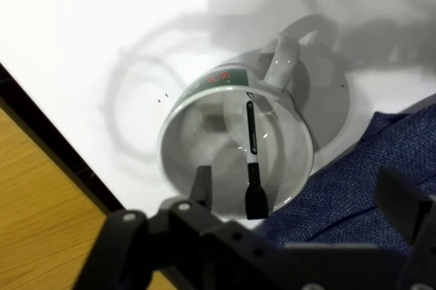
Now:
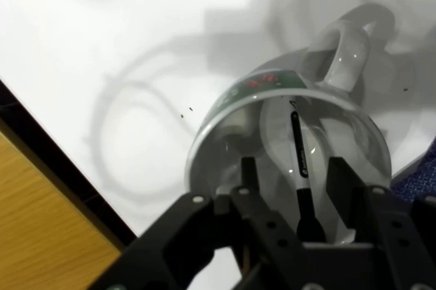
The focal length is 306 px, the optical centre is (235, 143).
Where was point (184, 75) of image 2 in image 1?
[160, 66]
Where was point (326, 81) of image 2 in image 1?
[265, 80]
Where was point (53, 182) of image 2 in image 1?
[47, 153]
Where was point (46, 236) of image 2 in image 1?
[40, 200]
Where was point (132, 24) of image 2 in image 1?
[116, 22]
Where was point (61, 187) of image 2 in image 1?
[54, 158]
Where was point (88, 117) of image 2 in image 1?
[78, 99]
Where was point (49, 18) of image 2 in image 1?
[44, 14]
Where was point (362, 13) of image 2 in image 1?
[306, 22]
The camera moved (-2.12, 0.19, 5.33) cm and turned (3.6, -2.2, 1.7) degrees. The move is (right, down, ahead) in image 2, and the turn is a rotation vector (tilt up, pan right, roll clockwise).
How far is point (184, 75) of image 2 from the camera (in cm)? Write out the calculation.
Same point in image 1: (160, 66)
Lens distortion: small
Without the rotation = (160, 66) rotated by (-3.6, 2.2, -1.7) degrees = (171, 89)
Shift in y = 89 - 75 = 14 px
Pixels from centre = 89 - 143 = -54 px
Depth = (focal length * move down - pixels from centre * move ahead) / shift = (306 * 0.19 - (-54) * 5.33) / 14 = (58.14 - (-287.82)) / 14 = 345.96 / 14 = 24.7 cm
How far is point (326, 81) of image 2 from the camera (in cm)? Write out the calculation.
Same point in image 1: (265, 80)
Lens distortion: small
Without the rotation = (265, 80) rotated by (-3.6, 2.2, -1.7) degrees = (275, 99)
Shift in x = 275 - 326 = -51 px
Pixels from centre = 275 - 235 = 40 px
Depth = (focal length * move right - pixels from centre * move ahead) / shift = (306 * (-2.12) - 40 * 5.33) / (-51) = (-648.72 - 213.2) / (-51) = -861.92 / (-51) = 16.9 cm
